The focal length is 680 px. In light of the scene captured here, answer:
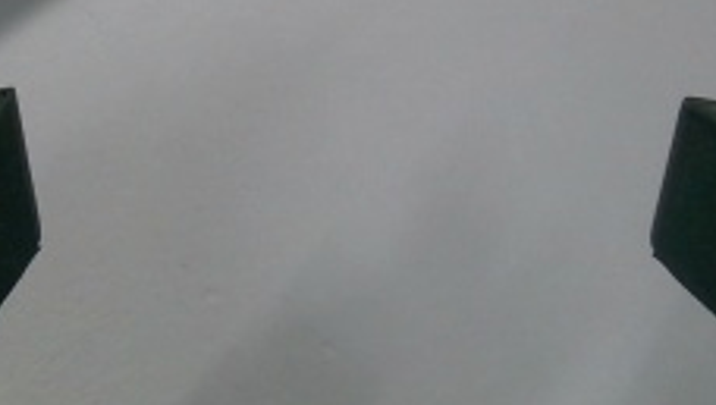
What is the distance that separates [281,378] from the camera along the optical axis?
0.475 ft

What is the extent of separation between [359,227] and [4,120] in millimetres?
92

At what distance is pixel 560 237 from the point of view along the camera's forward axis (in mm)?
164

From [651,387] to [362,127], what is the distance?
0.087 metres

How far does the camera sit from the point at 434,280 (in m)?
0.157

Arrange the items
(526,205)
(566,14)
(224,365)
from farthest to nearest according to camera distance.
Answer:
(566,14) → (526,205) → (224,365)

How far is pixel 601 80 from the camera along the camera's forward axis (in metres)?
0.187

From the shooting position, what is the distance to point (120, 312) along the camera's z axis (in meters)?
0.150

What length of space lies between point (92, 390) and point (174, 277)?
1.14 inches

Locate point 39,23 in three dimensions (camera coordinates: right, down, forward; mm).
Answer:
(-95, -53, 190)

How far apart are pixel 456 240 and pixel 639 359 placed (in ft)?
0.145

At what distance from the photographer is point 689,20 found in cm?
19.9

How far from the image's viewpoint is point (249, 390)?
143 mm

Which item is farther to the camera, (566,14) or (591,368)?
(566,14)

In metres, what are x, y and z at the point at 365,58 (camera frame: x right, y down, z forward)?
(0.002, -0.040, 0.188)

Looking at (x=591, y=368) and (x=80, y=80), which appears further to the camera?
(x=80, y=80)

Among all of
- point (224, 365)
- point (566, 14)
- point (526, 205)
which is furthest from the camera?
point (566, 14)

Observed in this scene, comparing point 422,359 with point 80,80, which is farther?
point 80,80

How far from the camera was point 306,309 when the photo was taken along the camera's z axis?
0.500 ft

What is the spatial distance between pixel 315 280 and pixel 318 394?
25mm

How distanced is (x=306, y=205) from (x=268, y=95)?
3.5 cm

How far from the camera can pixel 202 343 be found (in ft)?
0.483

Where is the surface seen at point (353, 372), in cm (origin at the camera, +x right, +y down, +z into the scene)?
(-0.1, 3.5, 14.6)
